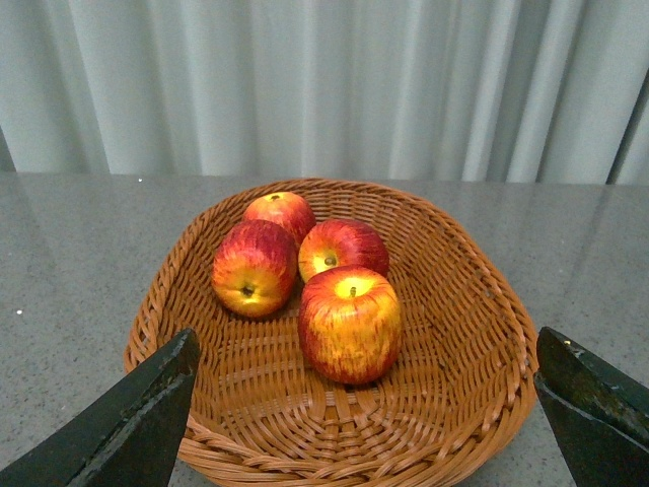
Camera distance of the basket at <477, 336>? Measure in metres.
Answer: 0.265
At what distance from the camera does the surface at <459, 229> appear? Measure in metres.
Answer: 0.346
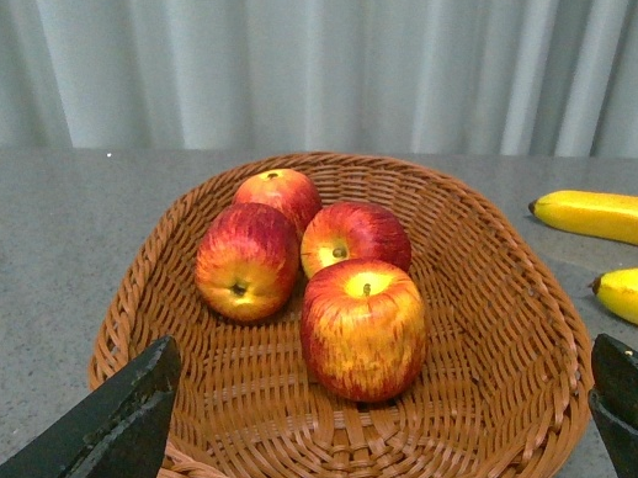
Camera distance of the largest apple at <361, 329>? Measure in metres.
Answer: 0.237
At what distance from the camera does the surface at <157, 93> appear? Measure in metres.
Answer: 0.650
